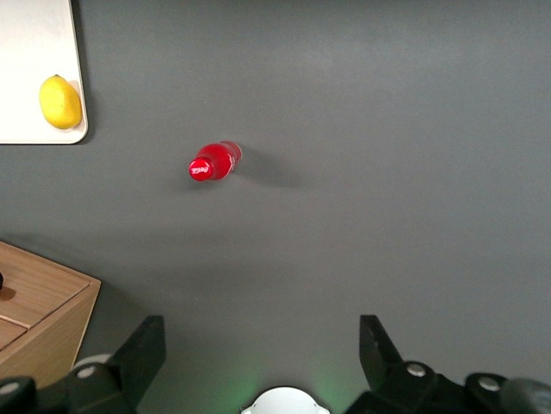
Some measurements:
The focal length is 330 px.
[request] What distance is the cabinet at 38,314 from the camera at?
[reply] About 49.8 centimeters
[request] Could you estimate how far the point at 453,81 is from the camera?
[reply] About 55.1 centimeters
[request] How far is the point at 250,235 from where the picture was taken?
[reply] About 61.9 centimeters
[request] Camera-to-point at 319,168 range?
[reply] About 58.8 centimeters
